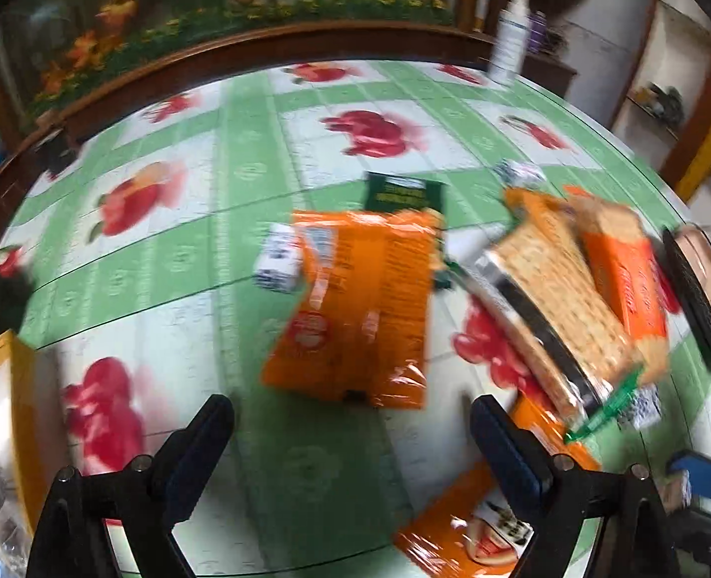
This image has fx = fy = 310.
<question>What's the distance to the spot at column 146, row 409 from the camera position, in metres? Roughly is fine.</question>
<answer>0.11 m</answer>
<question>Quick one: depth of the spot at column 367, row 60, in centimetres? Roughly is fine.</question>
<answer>36 cm</answer>
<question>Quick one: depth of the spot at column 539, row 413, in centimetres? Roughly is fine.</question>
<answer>11 cm</answer>
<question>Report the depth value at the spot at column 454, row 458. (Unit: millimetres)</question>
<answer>106 mm</answer>
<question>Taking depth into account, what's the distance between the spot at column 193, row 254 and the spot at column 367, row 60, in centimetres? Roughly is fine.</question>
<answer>39 cm</answer>
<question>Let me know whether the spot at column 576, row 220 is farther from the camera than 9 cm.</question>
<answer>yes</answer>
